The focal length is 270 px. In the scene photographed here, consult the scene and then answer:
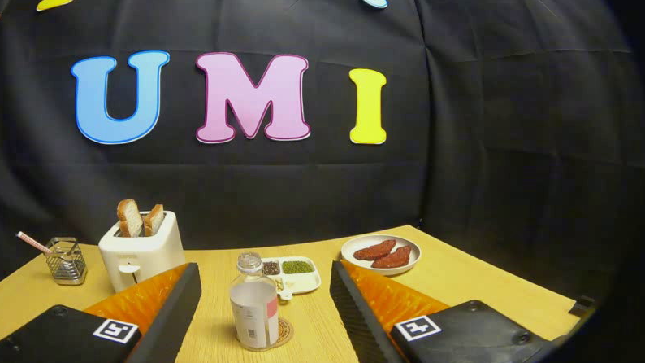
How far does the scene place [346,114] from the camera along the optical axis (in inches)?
34.97

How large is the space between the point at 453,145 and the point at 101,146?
1288 mm

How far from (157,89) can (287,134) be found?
1.383ft

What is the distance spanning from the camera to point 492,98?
0.87 metres

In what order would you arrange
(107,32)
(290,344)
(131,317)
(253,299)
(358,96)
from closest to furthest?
(131,317) < (253,299) < (290,344) < (107,32) < (358,96)

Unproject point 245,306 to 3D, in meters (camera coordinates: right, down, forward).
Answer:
(-0.085, 0.178, 0.284)

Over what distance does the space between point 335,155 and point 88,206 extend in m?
0.80

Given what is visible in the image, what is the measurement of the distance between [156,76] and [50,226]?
2.084 feet

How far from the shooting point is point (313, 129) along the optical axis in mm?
836

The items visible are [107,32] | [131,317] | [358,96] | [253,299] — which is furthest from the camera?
[358,96]

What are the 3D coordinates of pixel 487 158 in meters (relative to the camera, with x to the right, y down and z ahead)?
(0.681, -0.085, 0.932)

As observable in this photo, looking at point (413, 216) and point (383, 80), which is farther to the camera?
point (413, 216)

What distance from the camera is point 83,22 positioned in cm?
40.8

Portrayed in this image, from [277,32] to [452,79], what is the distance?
2.562 feet

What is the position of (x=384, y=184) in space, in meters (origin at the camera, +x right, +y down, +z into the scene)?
(0.244, 0.016, 1.022)

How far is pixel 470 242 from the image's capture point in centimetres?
100.6

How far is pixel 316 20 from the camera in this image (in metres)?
0.78

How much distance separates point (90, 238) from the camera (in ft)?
1.80

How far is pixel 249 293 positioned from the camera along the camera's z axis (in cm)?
28.8

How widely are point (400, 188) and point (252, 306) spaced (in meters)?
0.89

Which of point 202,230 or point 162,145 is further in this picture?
point 202,230

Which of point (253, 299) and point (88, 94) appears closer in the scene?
point (253, 299)

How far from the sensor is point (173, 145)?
63.9 centimetres
